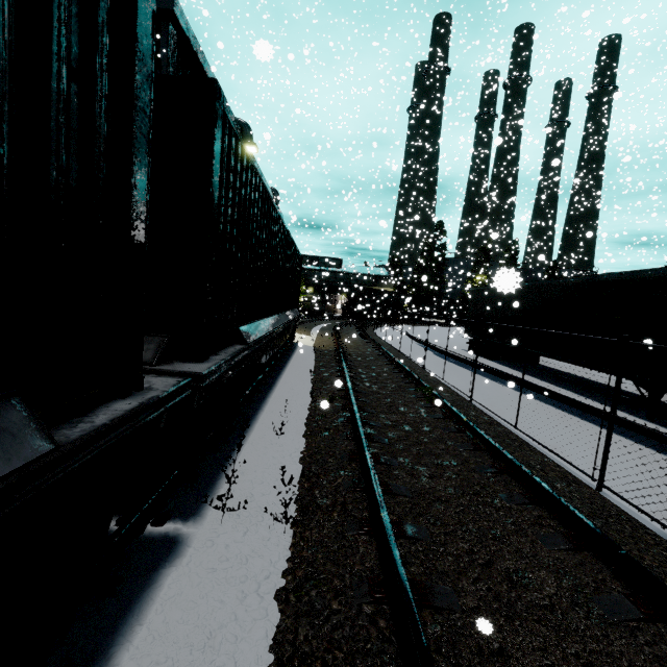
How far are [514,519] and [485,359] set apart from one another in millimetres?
14236

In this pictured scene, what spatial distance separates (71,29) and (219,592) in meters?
3.46

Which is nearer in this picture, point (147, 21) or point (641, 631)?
point (147, 21)

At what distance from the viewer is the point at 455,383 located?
1113 centimetres

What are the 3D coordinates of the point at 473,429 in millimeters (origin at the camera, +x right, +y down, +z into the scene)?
(2486, 1710, 5914)

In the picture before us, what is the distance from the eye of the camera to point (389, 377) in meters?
10.3

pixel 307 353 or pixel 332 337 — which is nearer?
pixel 307 353

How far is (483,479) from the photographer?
4.47 meters

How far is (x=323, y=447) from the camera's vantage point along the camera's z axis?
5051 mm

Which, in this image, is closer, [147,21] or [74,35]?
[74,35]

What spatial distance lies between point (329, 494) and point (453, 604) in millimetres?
1636

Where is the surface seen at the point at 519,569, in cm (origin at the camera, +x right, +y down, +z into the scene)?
(164, 208, 294)

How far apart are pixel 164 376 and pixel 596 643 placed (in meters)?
3.70

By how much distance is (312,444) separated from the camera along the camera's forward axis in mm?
5188

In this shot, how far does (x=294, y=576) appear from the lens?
107 inches

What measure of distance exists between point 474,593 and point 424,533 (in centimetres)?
68

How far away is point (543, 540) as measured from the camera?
3.35 metres

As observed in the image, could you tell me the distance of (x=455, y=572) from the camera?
2838 mm

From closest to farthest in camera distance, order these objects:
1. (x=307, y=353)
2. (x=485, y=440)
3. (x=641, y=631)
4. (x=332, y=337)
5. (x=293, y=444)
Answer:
(x=641, y=631)
(x=293, y=444)
(x=485, y=440)
(x=307, y=353)
(x=332, y=337)

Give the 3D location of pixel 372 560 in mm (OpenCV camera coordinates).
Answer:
(336, 1947, 2865)

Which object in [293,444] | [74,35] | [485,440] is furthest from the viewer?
[485,440]

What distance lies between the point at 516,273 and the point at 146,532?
361cm

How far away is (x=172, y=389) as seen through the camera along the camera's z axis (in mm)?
2404
